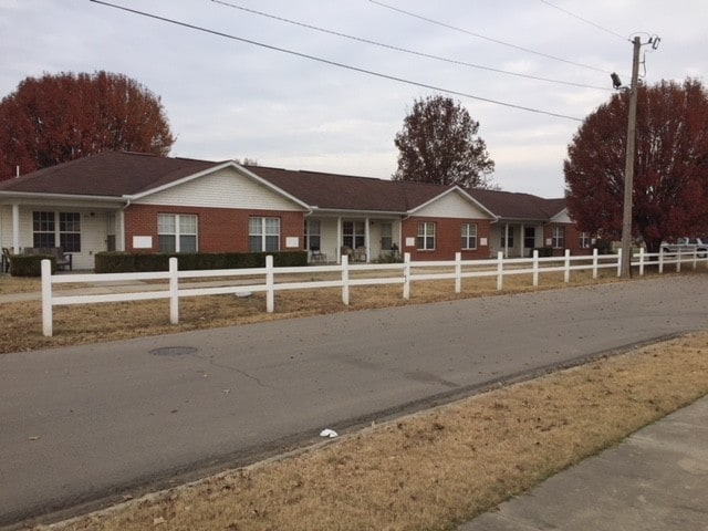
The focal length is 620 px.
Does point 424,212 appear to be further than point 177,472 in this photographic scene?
Yes

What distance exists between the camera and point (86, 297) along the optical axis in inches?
450

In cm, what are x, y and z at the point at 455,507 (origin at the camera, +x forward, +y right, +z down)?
(392, 64, 153)

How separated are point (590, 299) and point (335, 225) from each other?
16802mm

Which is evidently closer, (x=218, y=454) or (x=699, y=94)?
(x=218, y=454)

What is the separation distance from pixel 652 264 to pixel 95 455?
3218 cm

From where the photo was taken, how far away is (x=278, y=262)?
1006 inches

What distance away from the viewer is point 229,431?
5.75 m

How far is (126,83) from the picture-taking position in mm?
52688

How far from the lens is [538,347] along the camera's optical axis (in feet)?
32.9

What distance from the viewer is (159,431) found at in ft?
18.8

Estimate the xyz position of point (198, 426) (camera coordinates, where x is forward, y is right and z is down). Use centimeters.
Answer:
(590, -148, 153)

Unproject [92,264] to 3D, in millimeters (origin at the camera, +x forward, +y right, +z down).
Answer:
(24922, -10515, -22)

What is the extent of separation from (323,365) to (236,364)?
122 cm

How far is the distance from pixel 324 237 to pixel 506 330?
20.7m

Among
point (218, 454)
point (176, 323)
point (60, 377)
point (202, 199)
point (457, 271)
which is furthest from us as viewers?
point (202, 199)

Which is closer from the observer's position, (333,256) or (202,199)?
(202,199)

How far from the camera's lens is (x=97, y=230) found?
24.9 m

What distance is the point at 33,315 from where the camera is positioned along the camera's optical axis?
12586 millimetres

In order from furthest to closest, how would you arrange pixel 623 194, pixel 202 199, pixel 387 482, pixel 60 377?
pixel 623 194 → pixel 202 199 → pixel 60 377 → pixel 387 482

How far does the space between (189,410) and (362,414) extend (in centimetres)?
178

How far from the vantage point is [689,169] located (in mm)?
27797

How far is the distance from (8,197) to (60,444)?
19.1 meters
